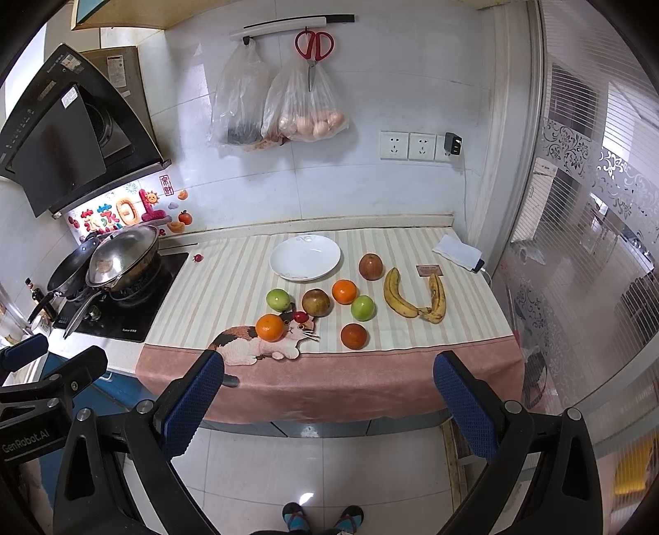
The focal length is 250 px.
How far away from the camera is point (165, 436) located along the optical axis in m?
0.060

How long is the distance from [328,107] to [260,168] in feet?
0.975

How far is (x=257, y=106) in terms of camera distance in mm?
509

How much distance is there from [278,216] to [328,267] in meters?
0.293

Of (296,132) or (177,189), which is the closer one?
(296,132)

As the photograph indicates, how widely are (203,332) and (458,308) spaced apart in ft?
2.173

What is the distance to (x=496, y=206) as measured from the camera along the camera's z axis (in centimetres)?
64.8

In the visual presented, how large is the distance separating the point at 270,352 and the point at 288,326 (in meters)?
0.081

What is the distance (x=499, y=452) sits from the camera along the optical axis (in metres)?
0.049

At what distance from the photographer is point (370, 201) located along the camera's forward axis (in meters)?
0.819

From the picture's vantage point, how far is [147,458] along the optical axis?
45mm

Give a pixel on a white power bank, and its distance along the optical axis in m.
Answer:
[457, 252], 0.727 m

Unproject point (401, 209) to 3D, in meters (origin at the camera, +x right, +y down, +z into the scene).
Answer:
(0.259, -0.244, 0.838)

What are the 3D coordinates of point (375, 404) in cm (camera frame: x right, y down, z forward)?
(10.9, 28.4, 52.2)

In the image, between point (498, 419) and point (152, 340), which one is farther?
point (152, 340)

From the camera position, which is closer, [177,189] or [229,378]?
[229,378]

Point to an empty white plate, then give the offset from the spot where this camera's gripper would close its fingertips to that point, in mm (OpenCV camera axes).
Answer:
[305, 258], offset (-67, -101, 641)

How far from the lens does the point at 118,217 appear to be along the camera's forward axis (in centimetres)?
80.0

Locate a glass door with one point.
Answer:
[585,247]

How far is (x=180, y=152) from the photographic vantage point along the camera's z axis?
66.0cm
